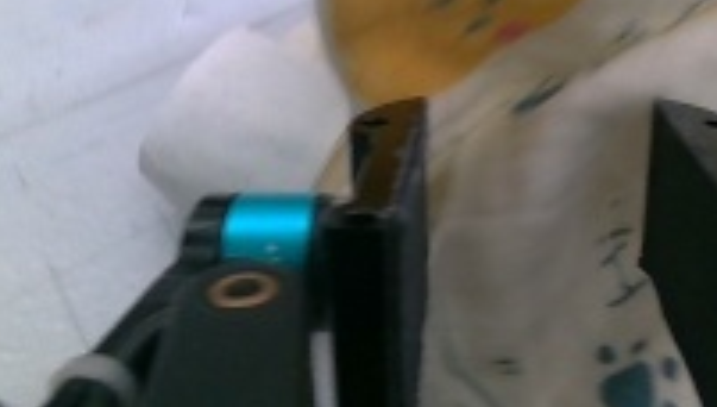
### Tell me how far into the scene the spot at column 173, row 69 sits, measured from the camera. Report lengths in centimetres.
16.2

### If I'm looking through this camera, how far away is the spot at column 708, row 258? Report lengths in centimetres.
7.7

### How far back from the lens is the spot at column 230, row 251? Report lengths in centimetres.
8.2

